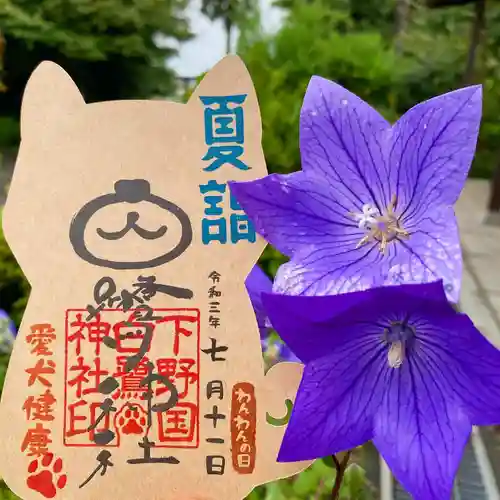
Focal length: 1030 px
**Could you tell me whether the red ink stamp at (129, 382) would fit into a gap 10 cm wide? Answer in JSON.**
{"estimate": true}

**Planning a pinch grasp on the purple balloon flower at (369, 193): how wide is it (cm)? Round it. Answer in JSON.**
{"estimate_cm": 7}

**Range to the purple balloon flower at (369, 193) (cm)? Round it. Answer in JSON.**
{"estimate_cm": 30}

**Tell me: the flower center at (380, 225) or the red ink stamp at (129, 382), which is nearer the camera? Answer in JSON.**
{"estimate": "flower center"}

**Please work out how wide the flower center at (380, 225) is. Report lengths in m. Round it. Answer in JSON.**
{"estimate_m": 0.02}

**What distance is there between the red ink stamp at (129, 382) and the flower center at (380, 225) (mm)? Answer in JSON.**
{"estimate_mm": 109}

